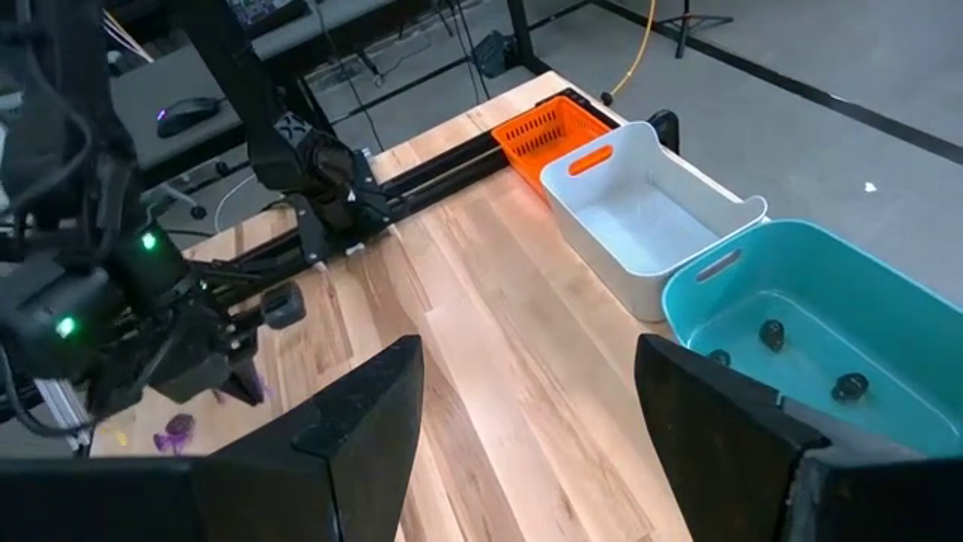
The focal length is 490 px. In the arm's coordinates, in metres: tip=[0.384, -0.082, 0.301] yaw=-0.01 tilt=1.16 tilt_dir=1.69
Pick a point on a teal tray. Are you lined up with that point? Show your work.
Teal tray: at (813, 322)
Spot straight below the gripper: below the picture
Gap right in the picture: about 0.188 m
Gap up in the picture: about 0.197 m
Picture right, in the arm's axes = (cos(yaw), sin(yaw)) = (cos(-0.01), sin(-0.01)) = (1.000, -0.010)
Picture up, in the arm's axes = (-sin(yaw), cos(yaw)) = (0.010, 1.000)
Move = gap right * picture right + gap up * picture up = 0.188 * (1.000, -0.010) + 0.197 * (0.010, 1.000) = (0.190, 0.195) m
New position = tip + move = (0.384, -0.082) + (0.190, 0.195) = (0.574, 0.113) m
Distance to move = sqrt(0.190^2 + 0.195^2) = 0.272 m
Lined up (within 0.02 m)? 0.272 >= 0.02, so no
